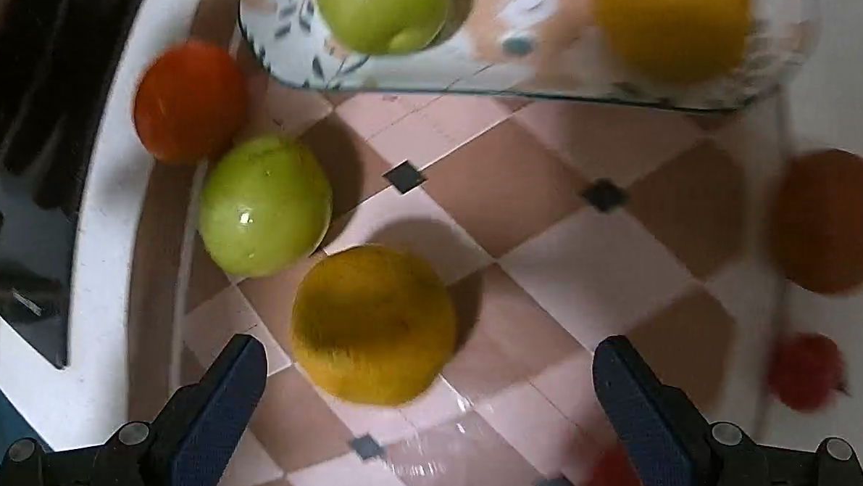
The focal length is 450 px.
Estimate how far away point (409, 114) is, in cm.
19.7
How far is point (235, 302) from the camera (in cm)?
21.0
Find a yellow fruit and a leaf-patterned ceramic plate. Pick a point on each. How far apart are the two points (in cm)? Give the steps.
Yellow fruit: at (372, 318), depth ≈ 13.6 cm
Leaf-patterned ceramic plate: at (525, 33), depth ≈ 17.9 cm
Difference across the image ≈ 12.6 cm
Depth difference = 17.9 − 13.6 = 4.3 cm
Straight-line distance = √(difference across the image² + depth difference²) = √(12.6² + 4.3²) = 13.3 cm
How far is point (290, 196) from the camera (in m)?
0.162
